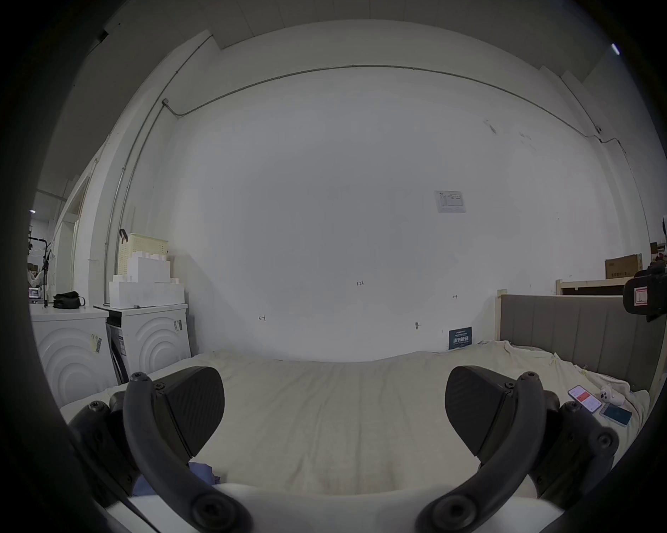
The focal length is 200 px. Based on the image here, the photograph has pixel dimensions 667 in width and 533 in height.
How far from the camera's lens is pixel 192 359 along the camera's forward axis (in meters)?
0.948

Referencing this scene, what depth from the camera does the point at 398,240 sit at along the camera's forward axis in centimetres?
119.3

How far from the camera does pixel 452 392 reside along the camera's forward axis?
2.74 inches

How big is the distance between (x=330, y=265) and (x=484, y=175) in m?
1.380

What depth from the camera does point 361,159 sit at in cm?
126.9

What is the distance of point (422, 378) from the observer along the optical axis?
739 millimetres

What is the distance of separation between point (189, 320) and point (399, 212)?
1742mm

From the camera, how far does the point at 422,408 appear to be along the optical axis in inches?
20.63

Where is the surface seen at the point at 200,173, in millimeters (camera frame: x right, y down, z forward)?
(-1189, -835, 1421)

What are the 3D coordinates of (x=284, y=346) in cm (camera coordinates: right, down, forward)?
(-31.4, 51.3, 119.7)

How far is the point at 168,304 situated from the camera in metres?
1.060

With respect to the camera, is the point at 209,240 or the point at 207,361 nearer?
the point at 207,361

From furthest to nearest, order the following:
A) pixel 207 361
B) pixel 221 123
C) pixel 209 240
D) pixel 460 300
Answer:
pixel 221 123
pixel 209 240
pixel 460 300
pixel 207 361

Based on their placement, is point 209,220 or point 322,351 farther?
point 209,220

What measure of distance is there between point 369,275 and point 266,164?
3.627ft

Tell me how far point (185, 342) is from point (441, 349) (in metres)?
1.741

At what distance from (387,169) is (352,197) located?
1.090ft

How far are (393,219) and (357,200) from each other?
0.258 meters

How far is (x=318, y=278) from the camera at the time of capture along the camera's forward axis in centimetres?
122.1

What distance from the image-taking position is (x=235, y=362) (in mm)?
1011

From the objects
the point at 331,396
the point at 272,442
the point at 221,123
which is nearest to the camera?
the point at 272,442

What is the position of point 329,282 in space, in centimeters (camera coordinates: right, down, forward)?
(-2.4, 9.6, 121.1)

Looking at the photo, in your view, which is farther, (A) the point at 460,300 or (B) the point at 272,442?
(A) the point at 460,300
